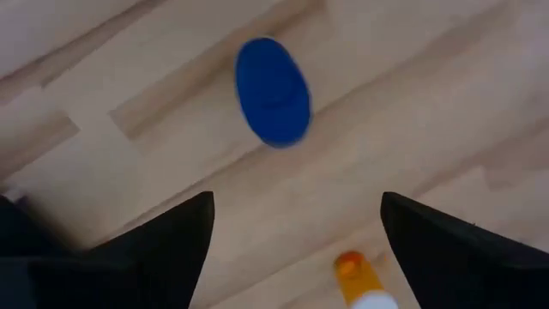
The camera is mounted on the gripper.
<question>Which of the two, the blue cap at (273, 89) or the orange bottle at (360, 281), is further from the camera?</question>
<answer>orange bottle</answer>
